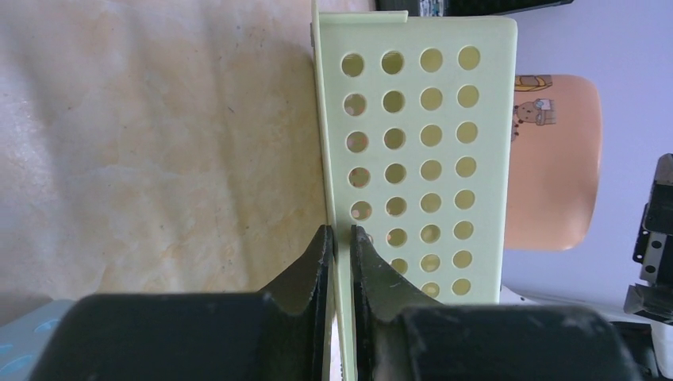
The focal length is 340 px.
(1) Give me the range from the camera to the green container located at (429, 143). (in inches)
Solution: 5.8
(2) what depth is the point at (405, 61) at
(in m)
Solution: 0.136
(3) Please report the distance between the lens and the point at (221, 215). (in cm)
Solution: 22.9
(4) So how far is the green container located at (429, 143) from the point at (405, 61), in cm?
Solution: 3.5
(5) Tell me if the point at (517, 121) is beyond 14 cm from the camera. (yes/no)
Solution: yes
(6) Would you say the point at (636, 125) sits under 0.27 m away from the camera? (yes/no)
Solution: no
